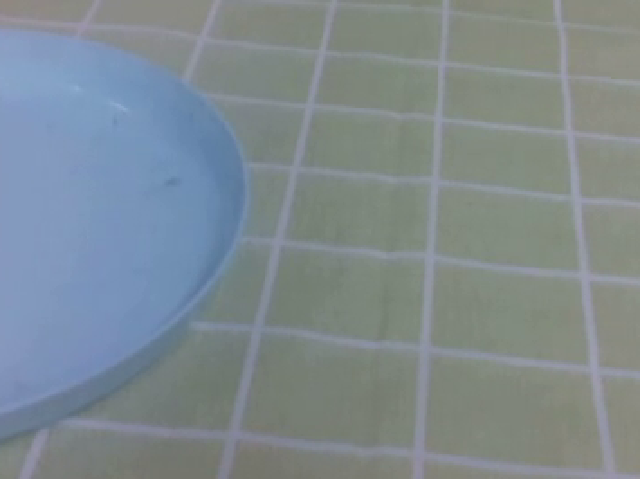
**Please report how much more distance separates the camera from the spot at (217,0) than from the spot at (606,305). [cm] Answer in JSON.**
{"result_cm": 11}

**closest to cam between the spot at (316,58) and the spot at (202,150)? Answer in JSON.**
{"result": "spot at (202,150)"}

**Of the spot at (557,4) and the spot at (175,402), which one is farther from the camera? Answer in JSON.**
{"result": "spot at (557,4)"}

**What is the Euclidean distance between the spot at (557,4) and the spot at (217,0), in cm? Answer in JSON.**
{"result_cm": 14}

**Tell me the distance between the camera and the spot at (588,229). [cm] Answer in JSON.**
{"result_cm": 33}

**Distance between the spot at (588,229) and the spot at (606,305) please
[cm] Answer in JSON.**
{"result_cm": 3}

